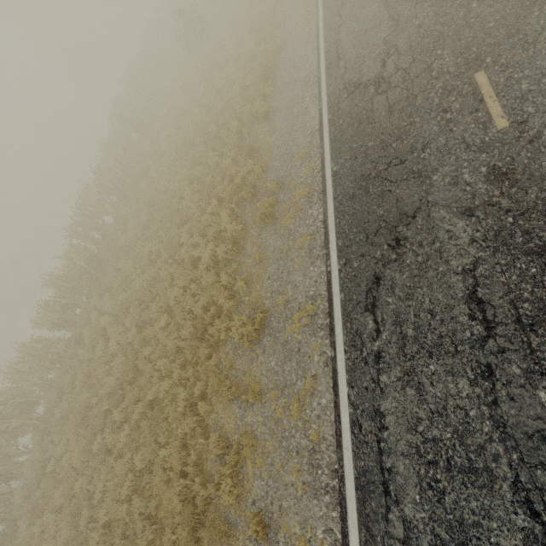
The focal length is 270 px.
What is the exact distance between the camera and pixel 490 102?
560 cm

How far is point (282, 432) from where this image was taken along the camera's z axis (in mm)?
5801

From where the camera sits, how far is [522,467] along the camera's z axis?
11.7 ft

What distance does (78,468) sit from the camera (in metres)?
8.73

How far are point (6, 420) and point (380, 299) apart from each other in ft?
53.4

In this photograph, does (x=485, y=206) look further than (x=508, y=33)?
No

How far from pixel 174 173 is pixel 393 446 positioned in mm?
13580

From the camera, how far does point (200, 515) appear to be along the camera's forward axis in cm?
609

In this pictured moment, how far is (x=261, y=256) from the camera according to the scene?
7.91m

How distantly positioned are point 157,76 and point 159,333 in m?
23.6

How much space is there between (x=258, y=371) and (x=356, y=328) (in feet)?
8.86

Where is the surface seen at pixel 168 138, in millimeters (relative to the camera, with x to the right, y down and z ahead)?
(-6062, -7794, 15836)

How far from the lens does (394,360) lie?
4910 mm

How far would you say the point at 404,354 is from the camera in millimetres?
4848

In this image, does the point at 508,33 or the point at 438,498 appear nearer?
the point at 438,498

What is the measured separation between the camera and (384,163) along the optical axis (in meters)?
6.58

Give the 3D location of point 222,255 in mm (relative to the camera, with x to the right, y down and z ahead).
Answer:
(-1573, -542, 8461)

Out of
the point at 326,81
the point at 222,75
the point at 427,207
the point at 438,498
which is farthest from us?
the point at 222,75

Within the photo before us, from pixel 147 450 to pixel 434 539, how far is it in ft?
22.9

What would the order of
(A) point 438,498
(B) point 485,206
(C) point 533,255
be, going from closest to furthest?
(A) point 438,498, (C) point 533,255, (B) point 485,206

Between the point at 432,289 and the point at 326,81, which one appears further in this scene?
the point at 326,81
